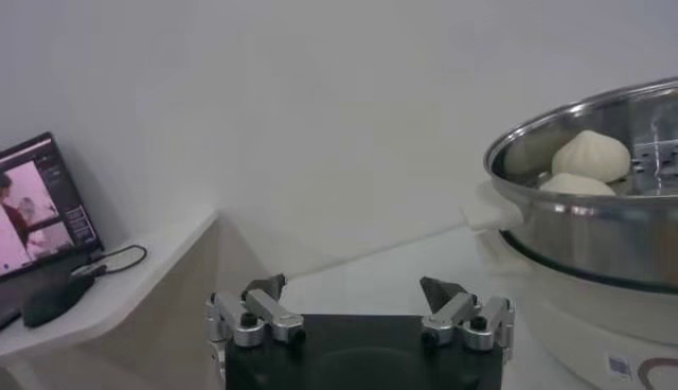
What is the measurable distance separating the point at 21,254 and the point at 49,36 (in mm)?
438

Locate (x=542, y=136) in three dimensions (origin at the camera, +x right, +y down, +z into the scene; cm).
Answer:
(24.8, -7.4, 42.4)

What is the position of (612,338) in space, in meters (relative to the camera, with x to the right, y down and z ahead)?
(0.228, 0.118, 0.288)

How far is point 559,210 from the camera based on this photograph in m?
0.265

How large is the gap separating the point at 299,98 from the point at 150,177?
347 millimetres

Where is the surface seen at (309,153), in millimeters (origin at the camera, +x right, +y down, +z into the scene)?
(-60, -84, 676)

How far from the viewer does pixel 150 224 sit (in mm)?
738

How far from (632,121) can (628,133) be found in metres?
0.013

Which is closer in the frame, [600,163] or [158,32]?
[600,163]

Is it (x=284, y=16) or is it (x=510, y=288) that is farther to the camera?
(x=284, y=16)

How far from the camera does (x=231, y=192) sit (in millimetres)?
709

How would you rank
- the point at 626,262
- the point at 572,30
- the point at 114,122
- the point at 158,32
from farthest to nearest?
the point at 114,122
the point at 158,32
the point at 572,30
the point at 626,262

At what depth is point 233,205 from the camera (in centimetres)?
71.7

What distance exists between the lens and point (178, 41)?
2.049 feet

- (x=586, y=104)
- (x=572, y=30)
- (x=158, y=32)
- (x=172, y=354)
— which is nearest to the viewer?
(x=586, y=104)

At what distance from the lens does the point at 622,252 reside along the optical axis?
0.795 ft

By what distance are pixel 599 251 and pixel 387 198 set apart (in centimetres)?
45.3

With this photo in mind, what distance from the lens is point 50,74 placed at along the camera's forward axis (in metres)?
0.653

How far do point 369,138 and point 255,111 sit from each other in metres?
0.220

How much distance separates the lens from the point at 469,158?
662 mm

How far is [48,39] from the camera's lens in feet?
2.081

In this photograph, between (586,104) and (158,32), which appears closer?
(586,104)

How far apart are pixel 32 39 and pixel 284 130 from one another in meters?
0.489
